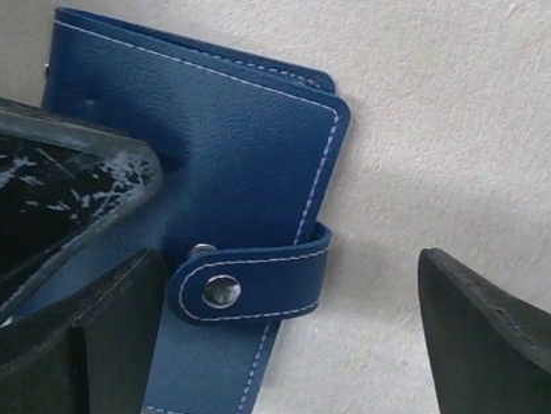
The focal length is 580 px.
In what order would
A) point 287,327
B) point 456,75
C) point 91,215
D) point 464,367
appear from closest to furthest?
point 464,367 < point 91,215 < point 456,75 < point 287,327

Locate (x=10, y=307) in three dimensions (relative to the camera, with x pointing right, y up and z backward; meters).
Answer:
(-0.053, -0.020, -0.117)

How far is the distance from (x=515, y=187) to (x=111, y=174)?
109 mm

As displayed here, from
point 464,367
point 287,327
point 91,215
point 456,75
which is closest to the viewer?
point 464,367

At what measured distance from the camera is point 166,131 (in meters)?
0.148

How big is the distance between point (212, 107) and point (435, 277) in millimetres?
68

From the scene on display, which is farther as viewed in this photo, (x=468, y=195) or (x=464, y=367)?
(x=468, y=195)

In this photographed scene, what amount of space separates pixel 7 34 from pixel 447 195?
0.129 m

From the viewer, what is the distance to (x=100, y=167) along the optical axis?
0.413ft

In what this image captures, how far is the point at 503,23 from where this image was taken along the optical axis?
14.8 cm

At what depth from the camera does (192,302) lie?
0.146 m

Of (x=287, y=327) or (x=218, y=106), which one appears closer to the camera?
(x=218, y=106)

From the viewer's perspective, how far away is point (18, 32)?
0.158 metres

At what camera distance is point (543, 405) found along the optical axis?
74 mm

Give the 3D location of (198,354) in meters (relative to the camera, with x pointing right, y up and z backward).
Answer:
(-0.022, -0.042, -0.166)

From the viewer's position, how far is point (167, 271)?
6.19 inches

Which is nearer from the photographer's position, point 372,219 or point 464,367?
point 464,367

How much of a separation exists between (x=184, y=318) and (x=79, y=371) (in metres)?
0.055

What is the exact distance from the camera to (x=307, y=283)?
15.5cm

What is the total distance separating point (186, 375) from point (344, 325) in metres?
0.050

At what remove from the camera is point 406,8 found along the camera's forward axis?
0.148m

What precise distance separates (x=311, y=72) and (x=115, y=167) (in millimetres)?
58

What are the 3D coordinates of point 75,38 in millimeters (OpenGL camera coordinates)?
(-49, 42, -144)
